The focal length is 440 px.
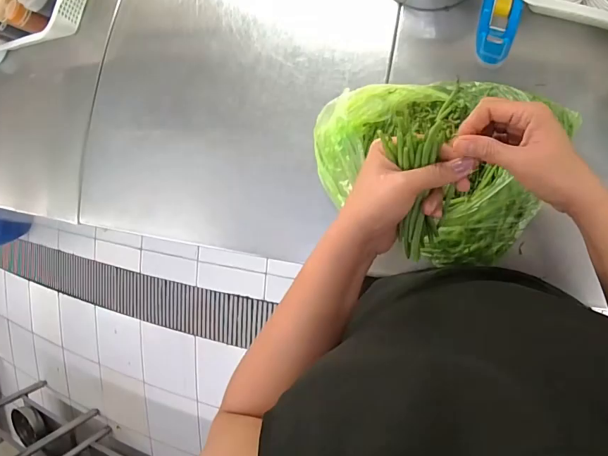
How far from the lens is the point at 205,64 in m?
0.648

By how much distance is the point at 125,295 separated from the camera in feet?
5.876

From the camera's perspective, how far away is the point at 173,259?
1694 millimetres

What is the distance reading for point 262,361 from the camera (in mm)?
394

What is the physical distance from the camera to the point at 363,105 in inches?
21.22

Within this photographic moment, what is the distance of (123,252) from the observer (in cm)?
178.2

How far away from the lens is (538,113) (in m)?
0.316

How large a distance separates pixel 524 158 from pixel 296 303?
235 mm

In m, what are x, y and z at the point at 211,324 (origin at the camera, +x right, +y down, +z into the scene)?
(-0.381, 0.376, 1.691)

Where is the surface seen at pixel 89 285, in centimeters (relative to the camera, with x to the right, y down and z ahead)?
(-104.9, 25.0, 188.7)

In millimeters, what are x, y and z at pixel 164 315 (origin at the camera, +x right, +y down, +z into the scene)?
(-609, 355, 1759)

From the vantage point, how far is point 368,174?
0.381m

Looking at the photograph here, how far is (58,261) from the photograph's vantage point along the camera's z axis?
6.344ft
